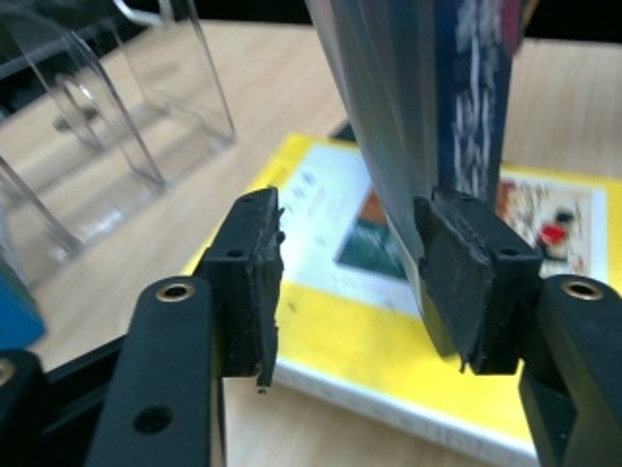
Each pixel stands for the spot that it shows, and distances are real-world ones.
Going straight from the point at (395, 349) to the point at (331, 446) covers 6.5 centimeters.
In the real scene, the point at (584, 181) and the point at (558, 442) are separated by 18.2 centimeters, point to point.
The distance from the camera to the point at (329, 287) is 19.0 centimeters.
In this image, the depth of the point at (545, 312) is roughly 6.8 centimeters.
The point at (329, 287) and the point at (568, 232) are 11.2 centimeters apart.
